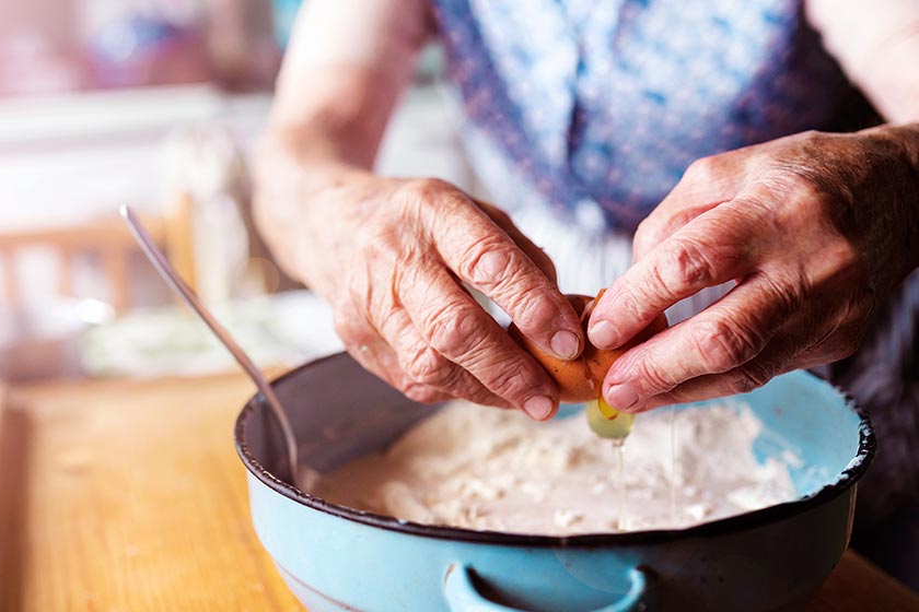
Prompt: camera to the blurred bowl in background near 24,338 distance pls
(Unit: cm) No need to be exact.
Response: About 121 cm.

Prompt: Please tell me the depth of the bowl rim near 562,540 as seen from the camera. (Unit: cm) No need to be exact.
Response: It's 62 cm away.

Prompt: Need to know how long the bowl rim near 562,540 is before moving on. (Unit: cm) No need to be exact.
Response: 25 cm.

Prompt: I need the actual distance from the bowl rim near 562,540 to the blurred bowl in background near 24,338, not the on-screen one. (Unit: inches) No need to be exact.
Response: That's roughly 27 in.

